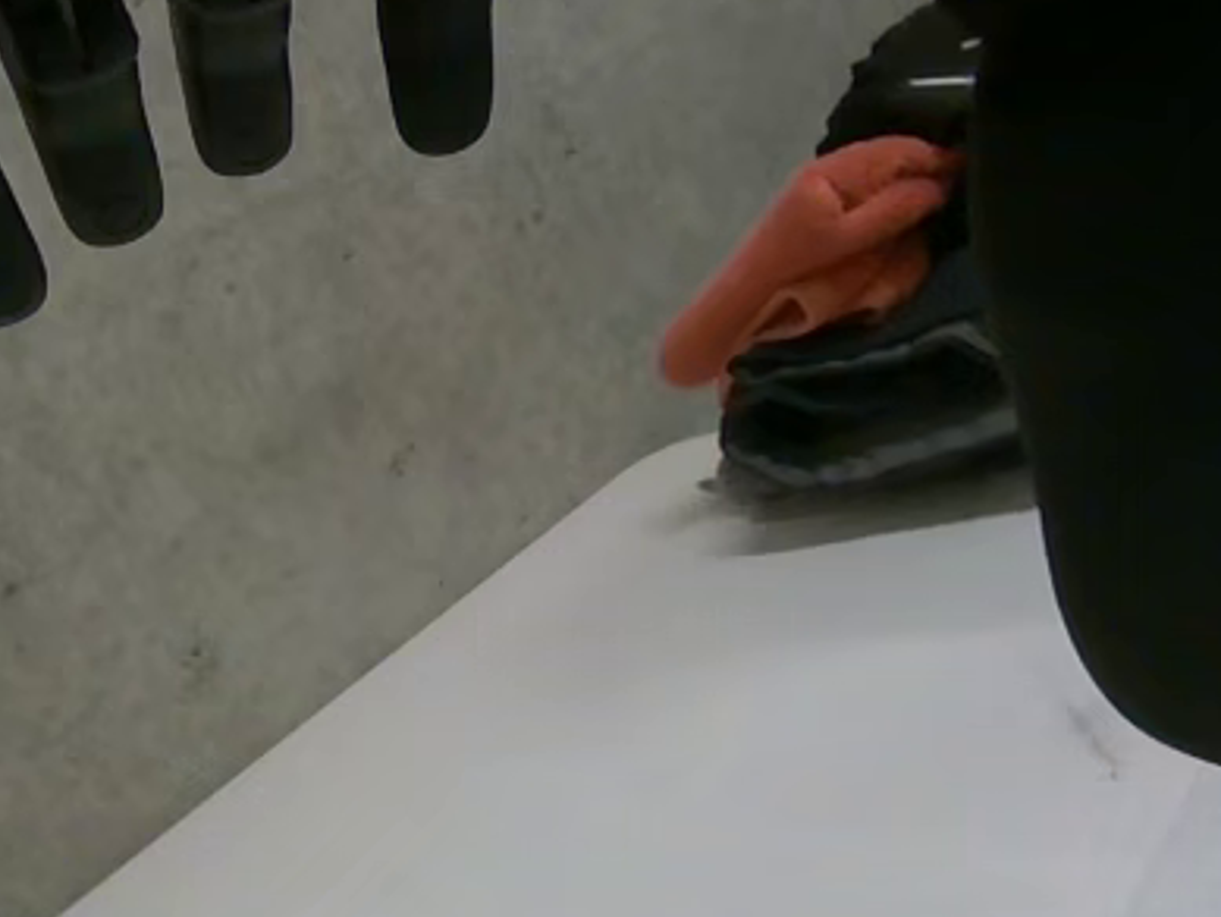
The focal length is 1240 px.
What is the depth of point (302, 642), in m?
0.802
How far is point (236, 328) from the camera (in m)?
0.793
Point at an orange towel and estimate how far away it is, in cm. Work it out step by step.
Location: (836, 249)
Endpoints: (759, 223), (871, 315)
Size in the image = sqrt((871 - 759)^2 + (315 - 223)^2) = 145 px
True size ≈ 6.9 cm
Depth = focal length * true size / size in the image = 1240 * 6.9 / 145 = 59.0 cm
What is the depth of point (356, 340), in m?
0.852
